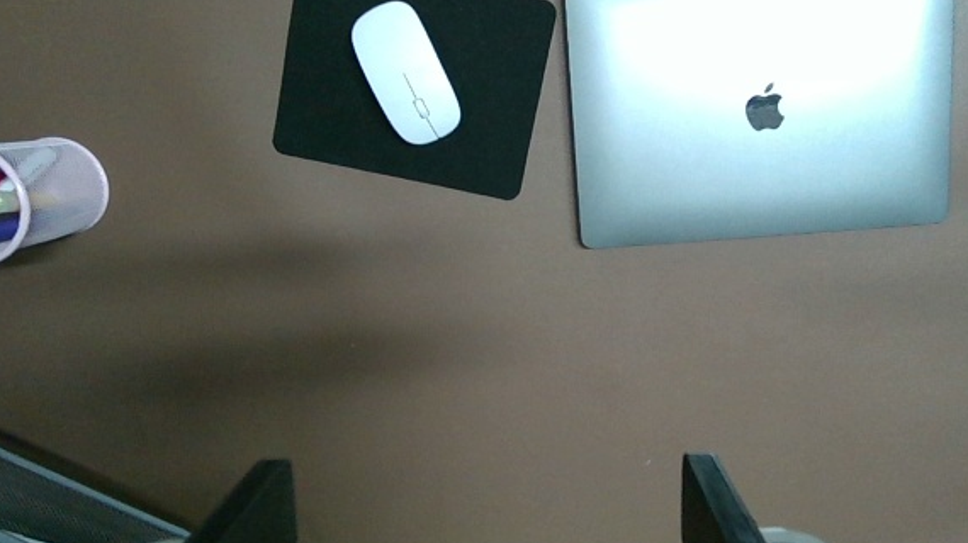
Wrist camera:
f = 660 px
Say how far the tool tip is from the silver-grey laptop near (763, 100). Answer: 437 mm.
